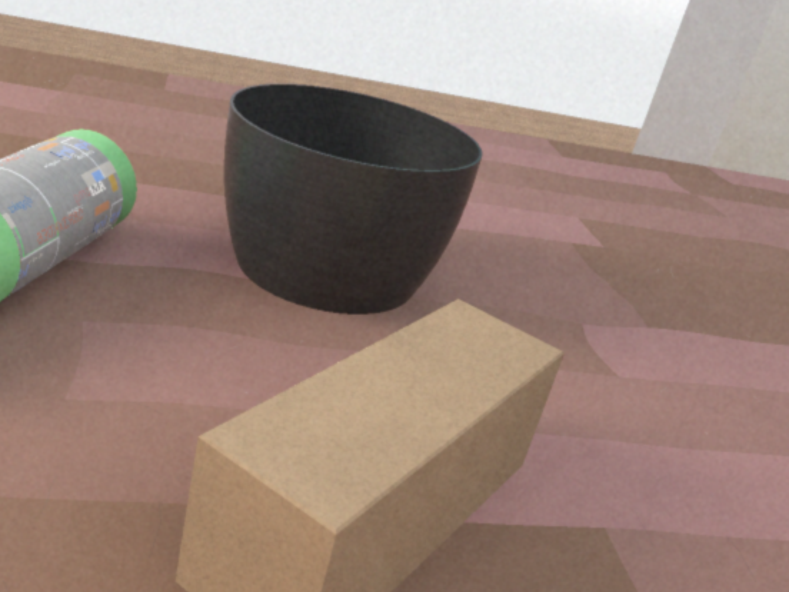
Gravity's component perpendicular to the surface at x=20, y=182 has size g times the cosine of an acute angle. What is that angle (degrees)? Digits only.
21
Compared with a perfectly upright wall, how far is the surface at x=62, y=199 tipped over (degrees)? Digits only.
36
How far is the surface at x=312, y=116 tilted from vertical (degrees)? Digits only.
3
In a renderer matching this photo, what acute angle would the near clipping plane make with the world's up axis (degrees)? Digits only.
26
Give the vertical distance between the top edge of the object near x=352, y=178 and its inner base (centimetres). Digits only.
8.0
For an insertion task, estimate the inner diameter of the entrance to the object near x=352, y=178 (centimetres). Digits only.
12.6
